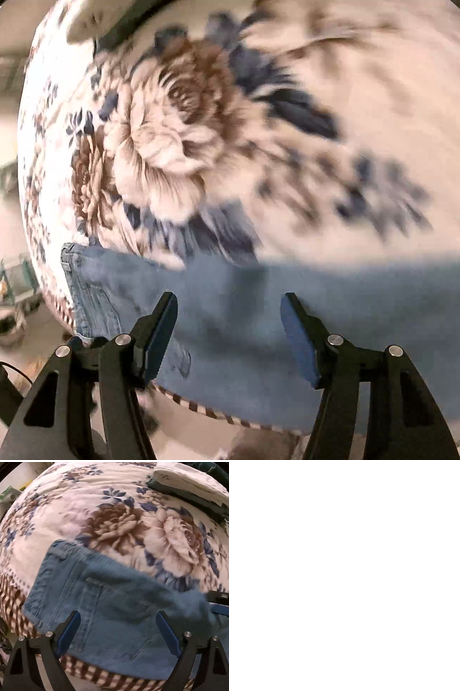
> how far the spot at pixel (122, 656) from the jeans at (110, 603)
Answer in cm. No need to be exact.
11
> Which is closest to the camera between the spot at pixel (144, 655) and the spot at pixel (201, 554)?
spot at pixel (144, 655)
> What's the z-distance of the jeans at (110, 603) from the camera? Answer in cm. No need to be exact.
18
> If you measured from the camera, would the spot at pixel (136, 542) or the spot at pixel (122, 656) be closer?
spot at pixel (122, 656)
